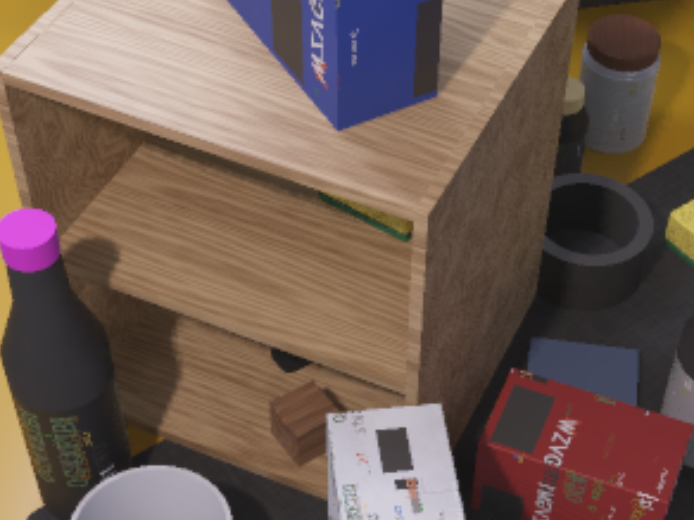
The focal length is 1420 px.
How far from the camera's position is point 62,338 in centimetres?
80.0

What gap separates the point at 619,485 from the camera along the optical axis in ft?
2.757

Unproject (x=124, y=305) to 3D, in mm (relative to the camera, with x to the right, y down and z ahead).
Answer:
(-151, 32, 992)

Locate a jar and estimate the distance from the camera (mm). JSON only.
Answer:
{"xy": [619, 81], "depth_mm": 1102}

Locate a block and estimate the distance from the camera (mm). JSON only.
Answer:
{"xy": [303, 421], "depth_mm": 914}

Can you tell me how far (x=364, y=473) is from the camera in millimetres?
747

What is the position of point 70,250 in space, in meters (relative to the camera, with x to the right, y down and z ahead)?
(-0.165, -0.005, 0.876)

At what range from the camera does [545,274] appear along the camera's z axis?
1028mm

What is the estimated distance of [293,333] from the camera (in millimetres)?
830

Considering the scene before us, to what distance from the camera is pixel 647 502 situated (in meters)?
0.838

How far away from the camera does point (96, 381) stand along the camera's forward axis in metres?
0.826

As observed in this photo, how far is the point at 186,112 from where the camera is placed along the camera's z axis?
29.70 inches
